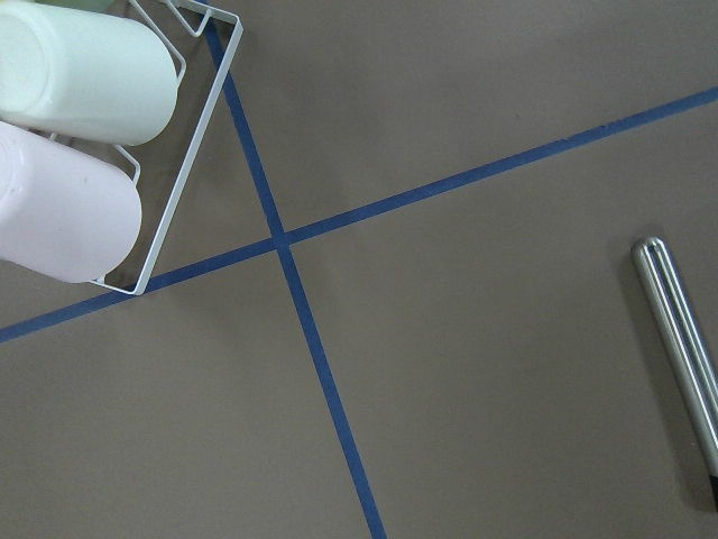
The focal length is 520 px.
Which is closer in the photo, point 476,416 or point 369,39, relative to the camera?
point 476,416

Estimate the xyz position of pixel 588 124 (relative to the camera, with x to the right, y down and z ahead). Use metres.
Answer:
(0.177, -0.115, 0.404)

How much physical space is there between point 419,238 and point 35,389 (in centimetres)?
30.3

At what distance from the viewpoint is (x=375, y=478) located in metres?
0.377

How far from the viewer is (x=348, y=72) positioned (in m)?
0.407

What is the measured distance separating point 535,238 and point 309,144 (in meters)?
0.187

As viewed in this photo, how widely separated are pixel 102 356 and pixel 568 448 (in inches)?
13.67

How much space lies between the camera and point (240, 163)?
1.308ft

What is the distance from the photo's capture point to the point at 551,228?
0.396m

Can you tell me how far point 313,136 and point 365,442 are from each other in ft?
0.764

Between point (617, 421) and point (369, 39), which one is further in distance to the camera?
point (369, 39)

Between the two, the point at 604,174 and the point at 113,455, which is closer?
the point at 113,455

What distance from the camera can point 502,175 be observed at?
1.312 feet

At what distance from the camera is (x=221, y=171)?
0.398 metres

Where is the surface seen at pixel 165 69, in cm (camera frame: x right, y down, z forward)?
(-11.4, -12.0, 30.7)

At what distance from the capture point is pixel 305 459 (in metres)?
0.377

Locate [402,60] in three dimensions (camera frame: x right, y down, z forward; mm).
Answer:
(33, -166, 408)

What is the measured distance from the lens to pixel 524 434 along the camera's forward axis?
38.1 centimetres

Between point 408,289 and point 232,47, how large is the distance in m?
0.231

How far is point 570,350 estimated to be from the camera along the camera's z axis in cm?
38.7

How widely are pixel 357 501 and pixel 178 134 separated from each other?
303mm
